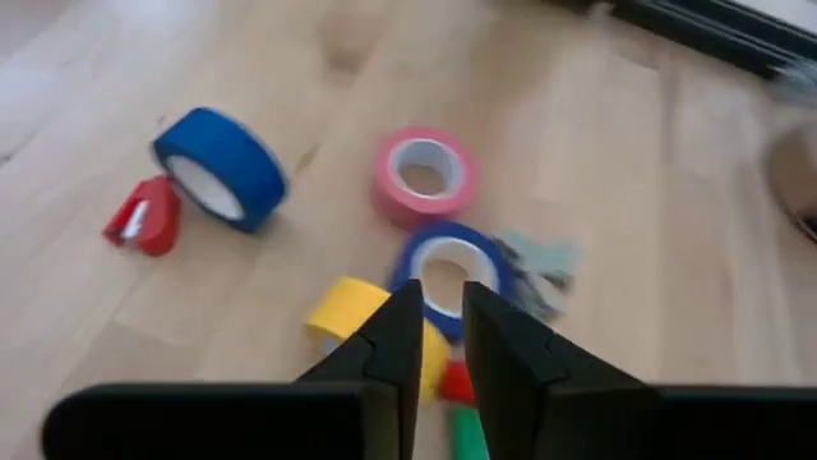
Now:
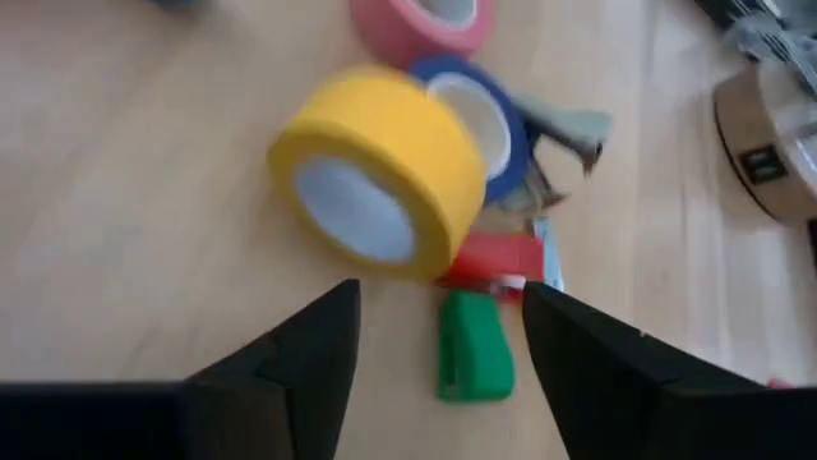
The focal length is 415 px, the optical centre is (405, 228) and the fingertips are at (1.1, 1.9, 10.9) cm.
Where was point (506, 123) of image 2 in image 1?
[490, 260]
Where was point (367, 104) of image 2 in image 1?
[345, 305]
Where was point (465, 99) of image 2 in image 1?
[455, 249]
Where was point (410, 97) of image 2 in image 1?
[371, 294]
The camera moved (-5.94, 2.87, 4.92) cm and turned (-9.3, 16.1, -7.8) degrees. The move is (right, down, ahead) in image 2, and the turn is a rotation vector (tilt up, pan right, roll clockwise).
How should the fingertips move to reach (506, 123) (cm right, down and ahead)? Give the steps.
Same point in image 1: (490, 260)
Lens distortion: small
Without the rotation = (490, 260) rotated by (9.3, -16.1, 7.8) degrees = (372, 195)
Shift in x = 372 - 506 = -134 px
Pixels from centre = 372 - 405 = -33 px
Depth = (focal length × move right - pixels from centre × move ahead) / shift = (415 × (-5.94) - (-33) × 4.92) / (-134) = (-2465.1 - (-162.36)) / (-134) = -2302.74 / (-134) = 17.2 cm
Right of the camera = (x - centre x) × depth / focal length = (506 - 405) × 17.2 / 415 = 4.2 cm
Down from the camera = (y - centre y) × depth / focal length = (123 - 228) × 17.2 / 415 = -4.4 cm
From the fingertips = (right, down, depth) - fingertips = (4.2, -4.4, 17.2) - (1.1, 1.9, 10.9) = (3.1, -6.3, 6.3) cm
Between the fingers? no
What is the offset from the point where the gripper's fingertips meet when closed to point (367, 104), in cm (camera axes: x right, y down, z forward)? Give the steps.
Same point in image 1: (345, 305)
Lens distortion: small
Without the rotation = (345, 305) rotated by (9.3, -16.1, 7.8) degrees = (213, 222)
Shift in x = 213 - 367 = -154 px
Pixels from centre = 213 - 405 = -192 px
Depth = (focal length × move right - pixels from centre × move ahead) / shift = (415 × (-5.94) - (-192) × 4.92) / (-154) = (-2465.1 - (-944.64)) / (-154) = -1520.46 / (-154) = 9.9 cm
Right of the camera = (x - centre x) × depth / focal length = (367 - 405) × 9.9 / 415 = -0.9 cm
Down from the camera = (y - centre y) × depth / focal length = (104 - 228) × 9.9 / 415 = -3.0 cm
From the fingertips = (right, down, depth) - fingertips = (-0.9, -3.0, 9.9) - (1.1, 1.9, 10.9) = (-2.0, -4.9, -1.0) cm
Between the fingers? no
